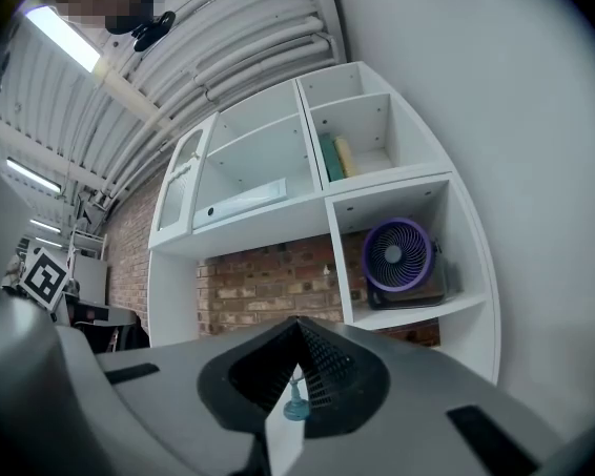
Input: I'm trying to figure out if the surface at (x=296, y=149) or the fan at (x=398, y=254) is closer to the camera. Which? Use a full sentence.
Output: Checking the surface at (x=296, y=149) against the fan at (x=398, y=254), the one with less depth is the fan at (x=398, y=254).
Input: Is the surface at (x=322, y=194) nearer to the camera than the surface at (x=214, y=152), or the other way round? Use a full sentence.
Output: Between the surface at (x=214, y=152) and the surface at (x=322, y=194), the one closer to the camera is the surface at (x=322, y=194).
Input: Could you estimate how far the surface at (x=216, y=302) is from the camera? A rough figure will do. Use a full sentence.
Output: The photo places the surface at (x=216, y=302) at a depth of 73 cm.
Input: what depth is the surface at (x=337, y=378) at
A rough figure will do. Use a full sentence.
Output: The surface at (x=337, y=378) lies at roughly 6 cm from the camera.
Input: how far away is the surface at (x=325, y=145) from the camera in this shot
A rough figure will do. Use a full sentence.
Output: The camera is separated from the surface at (x=325, y=145) by 45 cm.
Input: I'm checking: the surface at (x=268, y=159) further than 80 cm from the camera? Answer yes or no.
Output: No
